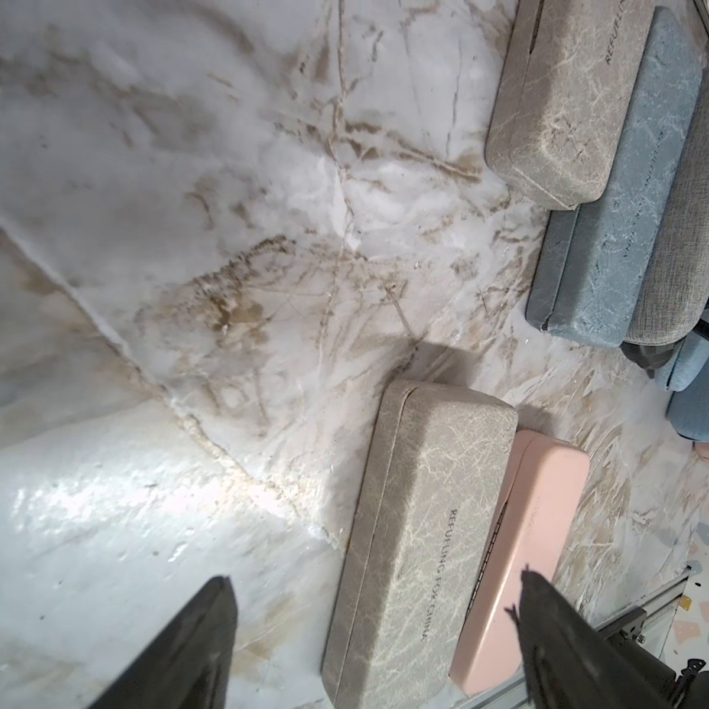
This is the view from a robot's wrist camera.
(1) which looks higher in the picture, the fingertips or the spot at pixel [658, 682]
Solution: The fingertips
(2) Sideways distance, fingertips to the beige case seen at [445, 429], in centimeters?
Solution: 3.0 to the right
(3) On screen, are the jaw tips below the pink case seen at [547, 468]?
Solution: Yes
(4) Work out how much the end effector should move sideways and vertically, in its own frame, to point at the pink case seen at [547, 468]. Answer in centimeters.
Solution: 10.3 to the right / 7.0 down
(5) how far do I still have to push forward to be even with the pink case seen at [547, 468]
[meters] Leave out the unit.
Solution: 0.125
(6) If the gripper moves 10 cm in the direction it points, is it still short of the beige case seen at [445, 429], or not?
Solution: No
